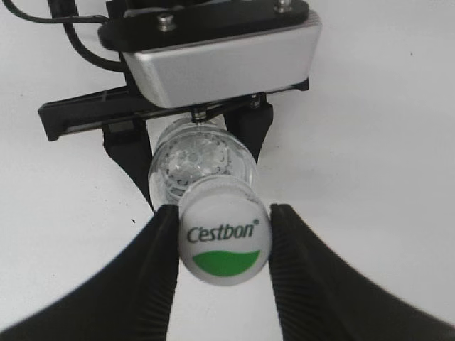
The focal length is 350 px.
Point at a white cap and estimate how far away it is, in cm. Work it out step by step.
Location: (224, 239)
Edges: (179, 231), (270, 229)
Size in pixels = sqrt((270 - 179)^2 + (231 - 229)^2) = 91 px
Physical size ≈ 2.9 cm
Distance from the camera = focal length * physical size / size in pixels = 350 * 2.9 / 91 = 11.2 cm
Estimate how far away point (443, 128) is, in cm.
31.4
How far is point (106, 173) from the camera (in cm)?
28.3
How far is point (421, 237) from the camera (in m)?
0.329
